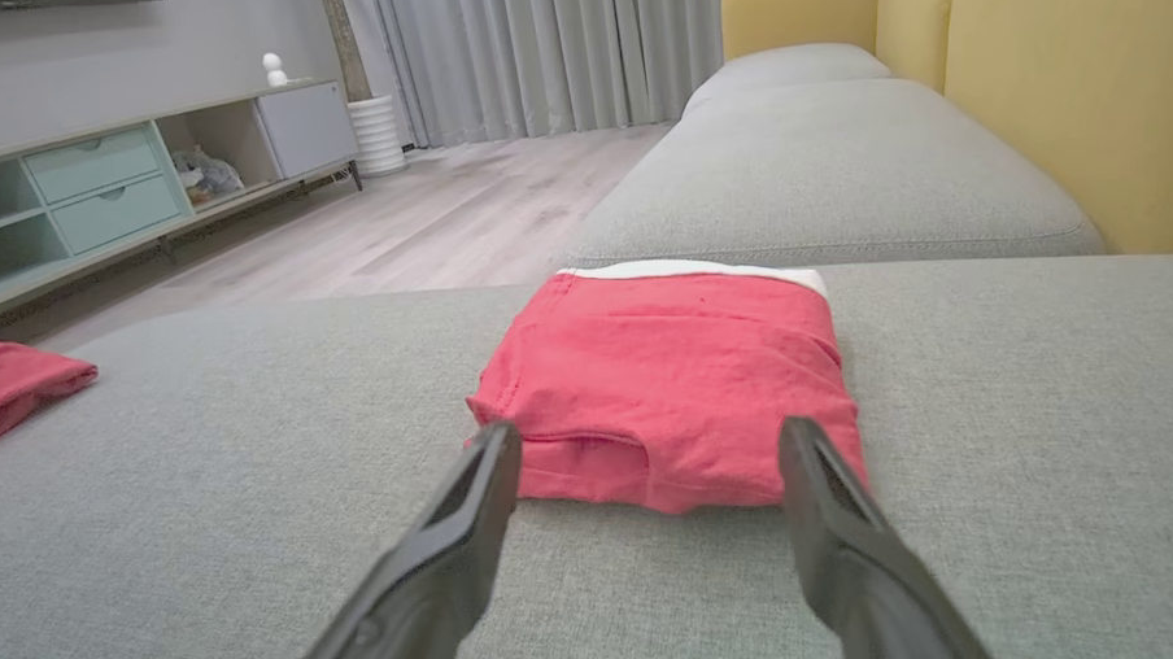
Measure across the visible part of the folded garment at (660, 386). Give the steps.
Actual span ≈ 15.6 cm
Endpoints: (469, 403), (841, 371)
Apparent span = sqrt((841 - 469)^2 + (403 - 371)^2) = 373 px
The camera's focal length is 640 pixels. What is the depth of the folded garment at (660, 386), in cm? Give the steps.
Depth = focal length * actual span / apparent span = 640 * 15.6 / 373 = 26.8 cm
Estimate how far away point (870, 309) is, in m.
0.376
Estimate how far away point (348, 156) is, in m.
2.846
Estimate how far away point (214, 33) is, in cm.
258.2
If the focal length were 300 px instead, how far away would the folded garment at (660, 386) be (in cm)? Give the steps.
Depth = focal length * actual span / apparent span = 300 * 15.6 / 373 = 12.5 cm
